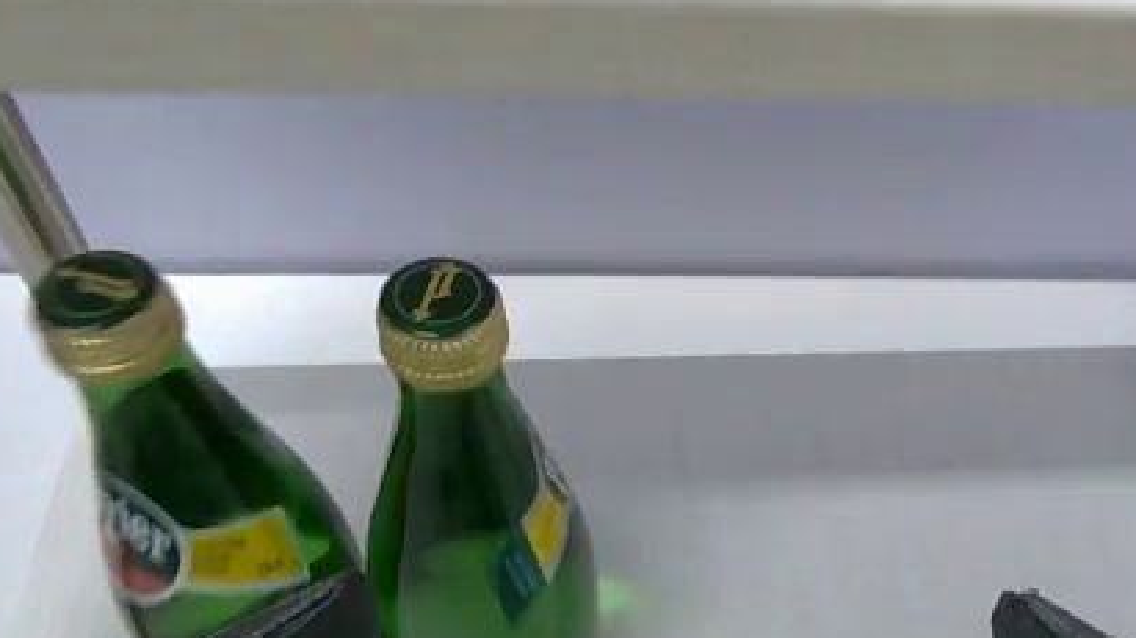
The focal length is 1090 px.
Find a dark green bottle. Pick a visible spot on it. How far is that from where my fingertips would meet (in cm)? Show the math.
Where the fingertips would meet: pixel (679, 611), depth ≈ 14.9 cm
Dark green bottle: pixel (485, 573), depth ≈ 28.3 cm
Ahead = object depth − fingertip depth = 28.3 − 14.9 = 13.4 cm
Right of the fingertips ≈ -5.6 cm
Down from the fingertips ≈ 0.6 cm
Total distance = √(ahead² + right² + down²) = √(13.4² + (-5.6)² + 0.6²) = 14.5 cm
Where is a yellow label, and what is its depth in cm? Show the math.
Location: (244, 556)
Opposite edges: (185, 573), (297, 542)
Size in pixels = √((297 − 185)² + (573 − 542)²) = 116 px
Actual size ≈ 2.8 cm
Distance = focal length × actual size / size in pixels = 1090 × 2.8 / 116 = 26.3 cm
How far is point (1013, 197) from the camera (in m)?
0.588
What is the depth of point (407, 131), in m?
0.522
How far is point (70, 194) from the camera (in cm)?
53.1
